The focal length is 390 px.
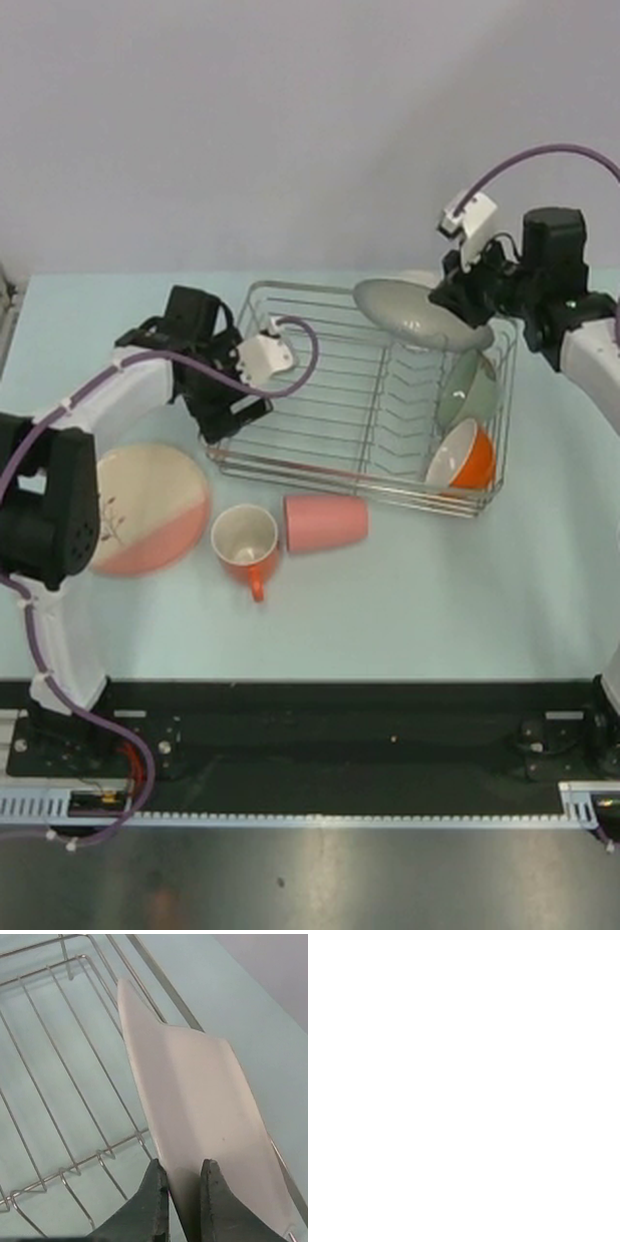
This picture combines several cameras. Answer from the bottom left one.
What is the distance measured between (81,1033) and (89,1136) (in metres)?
0.111

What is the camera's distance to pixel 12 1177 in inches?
13.76

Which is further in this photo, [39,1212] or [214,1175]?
[39,1212]

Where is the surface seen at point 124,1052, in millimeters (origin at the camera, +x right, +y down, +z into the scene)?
(-29, -35, 404)

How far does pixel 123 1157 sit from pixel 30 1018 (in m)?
0.172

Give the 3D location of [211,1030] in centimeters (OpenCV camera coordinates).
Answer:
(6.1, -6.0, 41.7)

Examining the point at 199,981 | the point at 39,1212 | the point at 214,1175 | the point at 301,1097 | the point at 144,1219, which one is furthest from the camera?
the point at 199,981

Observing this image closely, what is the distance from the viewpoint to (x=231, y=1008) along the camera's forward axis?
1.408ft

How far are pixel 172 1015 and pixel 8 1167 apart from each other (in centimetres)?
22.1

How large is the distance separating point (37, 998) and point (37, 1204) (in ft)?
0.689

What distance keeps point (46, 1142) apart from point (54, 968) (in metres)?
0.193

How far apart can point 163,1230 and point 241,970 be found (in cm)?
41.3

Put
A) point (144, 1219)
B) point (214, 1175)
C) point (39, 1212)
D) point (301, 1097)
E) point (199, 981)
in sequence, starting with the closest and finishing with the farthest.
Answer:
point (144, 1219), point (214, 1175), point (39, 1212), point (301, 1097), point (199, 981)

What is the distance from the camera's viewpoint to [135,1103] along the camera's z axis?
1.259ft

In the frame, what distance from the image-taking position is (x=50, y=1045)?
0.403 metres

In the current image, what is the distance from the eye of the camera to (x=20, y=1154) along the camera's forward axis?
0.358m

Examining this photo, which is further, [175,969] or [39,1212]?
[175,969]

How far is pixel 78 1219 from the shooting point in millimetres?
337

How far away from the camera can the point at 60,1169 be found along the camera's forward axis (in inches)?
13.80

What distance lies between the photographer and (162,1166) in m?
0.124

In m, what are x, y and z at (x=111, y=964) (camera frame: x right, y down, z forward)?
(-0.046, -0.135, 0.447)

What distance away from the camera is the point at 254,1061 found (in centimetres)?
40.6

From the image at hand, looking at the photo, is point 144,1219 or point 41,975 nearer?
point 144,1219
